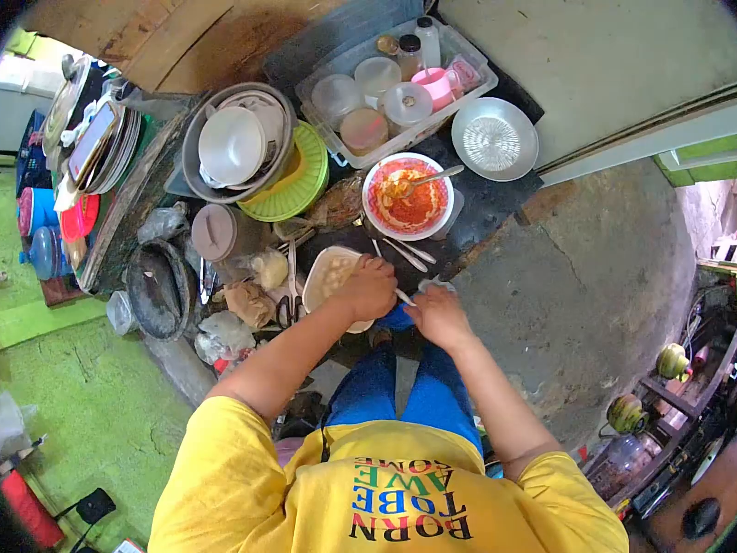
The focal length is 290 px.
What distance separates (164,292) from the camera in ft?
1.72

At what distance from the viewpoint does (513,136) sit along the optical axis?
0.50 meters

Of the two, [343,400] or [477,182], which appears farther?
[343,400]

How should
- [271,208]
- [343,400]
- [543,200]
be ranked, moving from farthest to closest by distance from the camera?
[543,200]
[343,400]
[271,208]

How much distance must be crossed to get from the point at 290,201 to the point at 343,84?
258mm

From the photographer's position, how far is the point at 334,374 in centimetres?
120.5

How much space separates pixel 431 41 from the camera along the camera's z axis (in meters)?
0.43

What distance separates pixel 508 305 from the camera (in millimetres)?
1161

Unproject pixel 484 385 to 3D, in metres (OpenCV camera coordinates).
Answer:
(0.182, 0.173, 0.399)

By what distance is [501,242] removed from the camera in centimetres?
113.3

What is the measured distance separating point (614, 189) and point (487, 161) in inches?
44.90

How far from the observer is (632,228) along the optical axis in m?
0.98

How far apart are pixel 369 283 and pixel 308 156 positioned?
263 millimetres

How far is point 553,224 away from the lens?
3.537 feet

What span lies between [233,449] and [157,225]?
0.52 meters

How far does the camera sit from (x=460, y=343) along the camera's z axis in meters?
0.44

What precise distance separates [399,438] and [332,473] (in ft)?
0.70

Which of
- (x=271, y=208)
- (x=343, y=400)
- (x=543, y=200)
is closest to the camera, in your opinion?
(x=271, y=208)

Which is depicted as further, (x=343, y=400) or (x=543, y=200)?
(x=543, y=200)

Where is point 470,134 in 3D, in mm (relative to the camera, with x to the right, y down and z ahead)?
(210, -294, 510)

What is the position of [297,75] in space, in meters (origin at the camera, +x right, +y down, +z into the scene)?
(-0.139, -0.382, 0.431)

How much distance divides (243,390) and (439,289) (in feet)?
1.22

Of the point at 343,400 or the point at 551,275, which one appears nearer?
the point at 343,400
